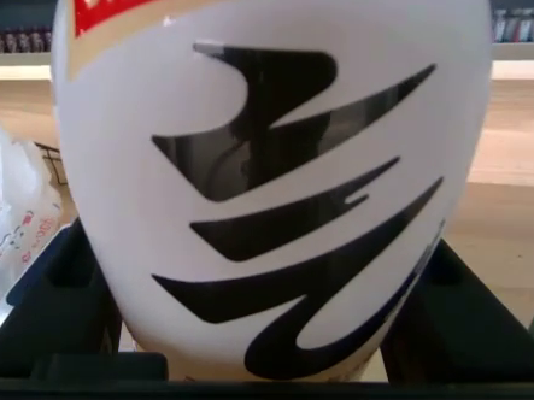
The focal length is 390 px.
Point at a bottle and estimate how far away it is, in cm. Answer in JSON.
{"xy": [267, 183], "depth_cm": 5.4}
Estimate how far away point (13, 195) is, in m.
0.41
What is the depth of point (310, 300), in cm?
6.4
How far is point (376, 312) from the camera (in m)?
0.07
